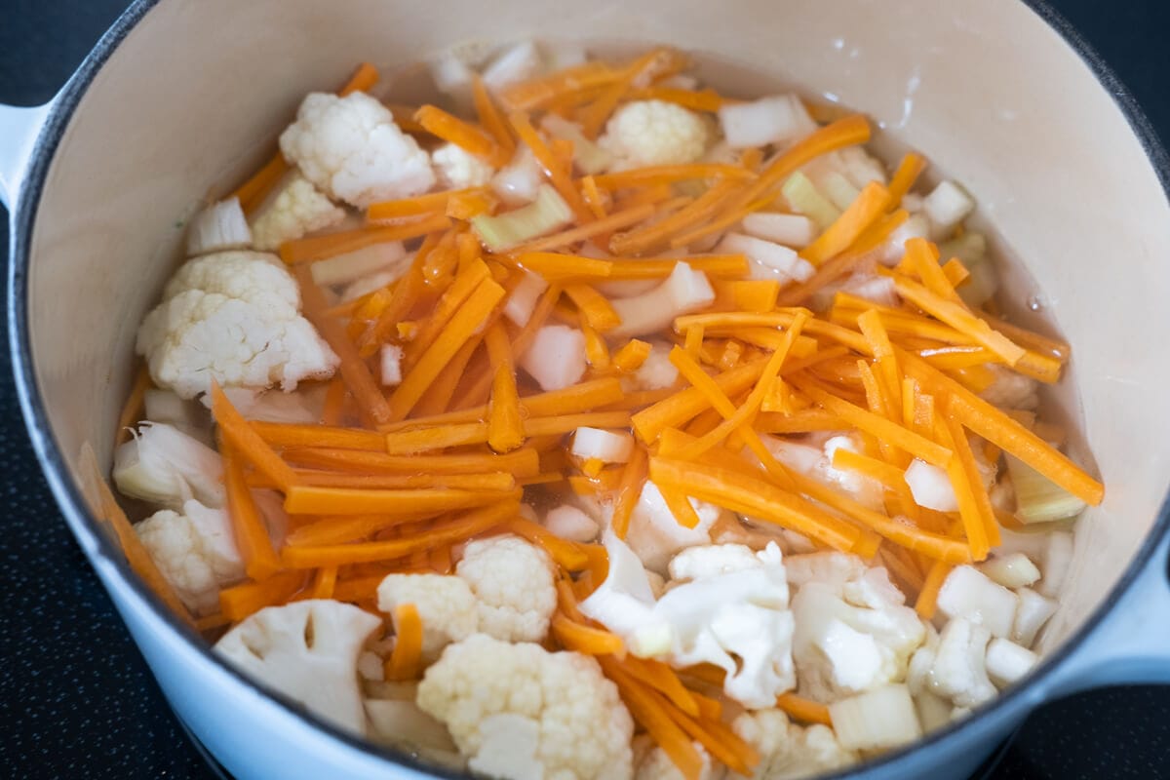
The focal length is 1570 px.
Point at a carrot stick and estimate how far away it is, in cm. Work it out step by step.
Location: (400, 545)
Opposite edges: (286, 564), (517, 510)
Size in pixels = √((517 − 286)² + (564 − 510)²) = 237 px
Physical size ≈ 5.1 cm
Distance = focal length × physical size / size in pixels = 1570 × 5.1 / 237 = 33.8 cm
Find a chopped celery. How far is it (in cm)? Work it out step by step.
Location: (525, 221)
Opposite edges: (480, 238), (567, 205)
Size in pixels = √((567 − 480)² + (238 − 205)²) = 93 px
Physical size ≈ 2.4 cm
Distance = focal length × physical size / size in pixels = 1570 × 2.4 / 93 = 40.5 cm
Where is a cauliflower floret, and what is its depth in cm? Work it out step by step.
Location: (232, 329)
Opposite edges: (142, 327), (316, 331)
Size in pixels = √((316 − 142)² + (331 − 327)²) = 174 px
Physical size ≈ 4.0 cm
Distance = focal length × physical size / size in pixels = 1570 × 4.0 / 174 = 36.1 cm
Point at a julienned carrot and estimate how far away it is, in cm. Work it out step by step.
Location: (417, 463)
Opposite edges: (285, 456), (539, 465)
Size in pixels = √((539 − 285)² + (465 − 456)²) = 254 px
Physical size ≈ 5.7 cm
Distance = focal length × physical size / size in pixels = 1570 × 5.7 / 254 = 35.2 cm
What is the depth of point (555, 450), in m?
0.373
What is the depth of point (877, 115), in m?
0.424
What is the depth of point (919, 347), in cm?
38.3
